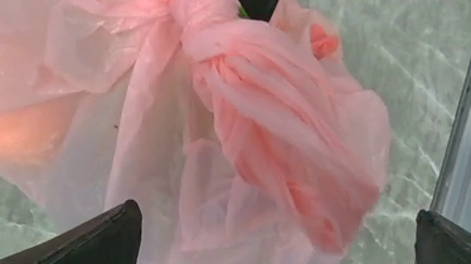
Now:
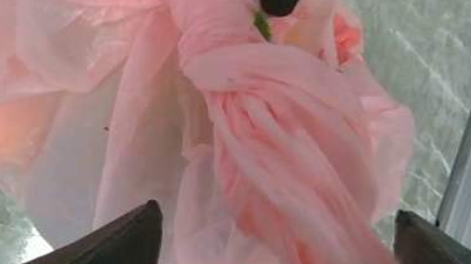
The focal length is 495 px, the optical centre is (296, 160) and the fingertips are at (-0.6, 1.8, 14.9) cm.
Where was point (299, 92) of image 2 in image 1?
[273, 53]
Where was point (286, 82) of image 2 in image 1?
[262, 45]
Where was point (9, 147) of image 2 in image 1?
[32, 149]
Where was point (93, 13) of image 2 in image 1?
[112, 23]
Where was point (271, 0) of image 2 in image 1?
[251, 10]
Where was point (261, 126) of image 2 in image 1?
[246, 75]
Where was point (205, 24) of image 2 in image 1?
[200, 17]
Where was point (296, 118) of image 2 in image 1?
[272, 68]
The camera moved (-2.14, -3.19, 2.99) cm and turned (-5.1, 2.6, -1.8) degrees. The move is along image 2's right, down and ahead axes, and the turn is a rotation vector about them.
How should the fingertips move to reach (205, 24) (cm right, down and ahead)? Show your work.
Same point in image 1: (200, 17)
Lens distortion: small
Without the rotation = (200, 17) rotated by (5.1, -2.6, 1.8) degrees = (179, -37)
Shift in y = -37 - 24 = -61 px
Pixels from centre = -37 - 160 = -197 px
Depth = (focal length * move down - pixels from centre * move ahead) / shift = (495 * (-3.19) - (-197) * 2.99) / (-61) = (-1579.05 - (-589.03)) / (-61) = -990.02 / (-61) = 16.2 cm
Right of the camera = (x - centre x) * depth / focal length = (205 - 296) * 16.2 / 495 = -3.0 cm
Down from the camera = (y - centre y) * depth / focal length = (24 - 160) * 16.2 / 495 = -4.5 cm
Offset = (right, down, depth) - fingertips = (-3.0, -4.5, 16.2) - (-0.6, 1.8, 14.9) = (-2.4, -6.3, 1.3) cm
Between the fingers? no
